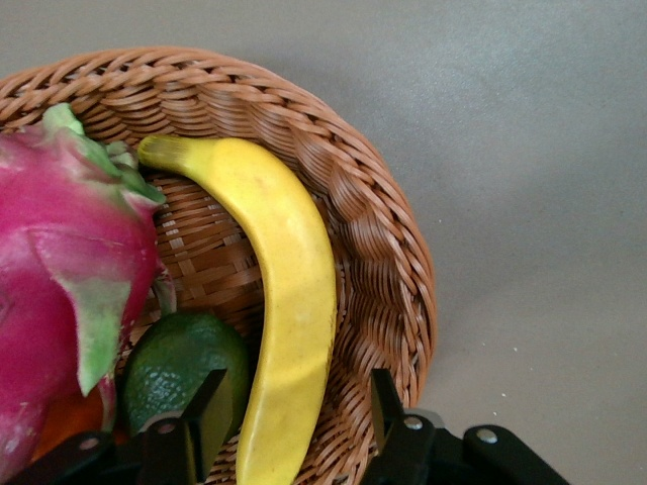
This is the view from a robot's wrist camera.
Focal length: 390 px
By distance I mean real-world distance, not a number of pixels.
| point (183, 85) / point (623, 328) distance | 28.1 cm |
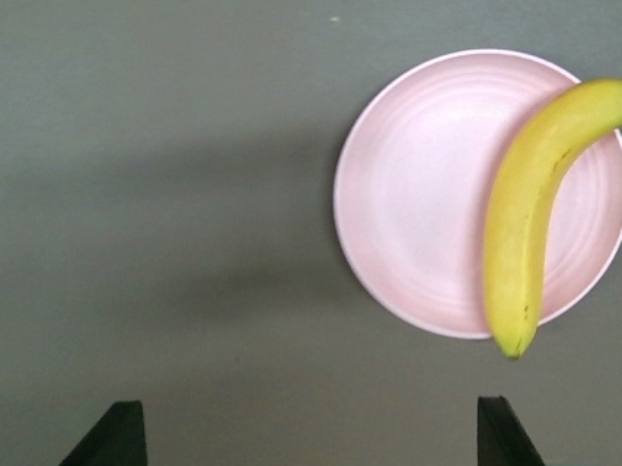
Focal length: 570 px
| point (193, 399) / point (364, 104) distance | 26.4 cm |
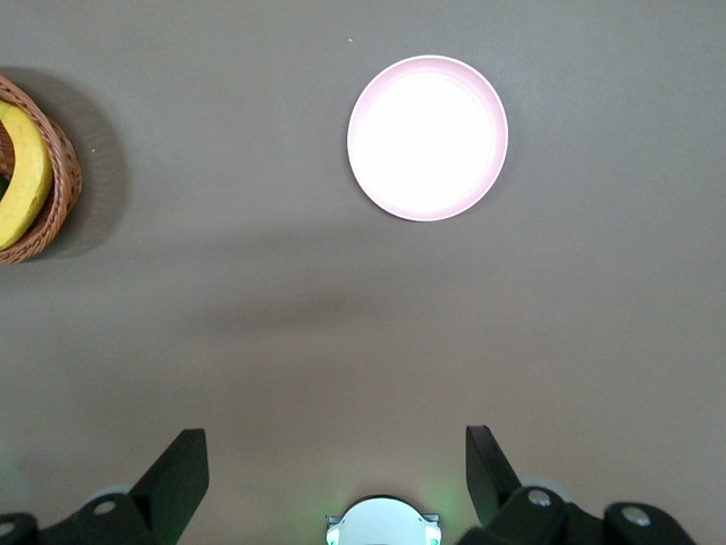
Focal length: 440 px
| point (677, 355) / point (694, 295) distance | 8.9 cm |
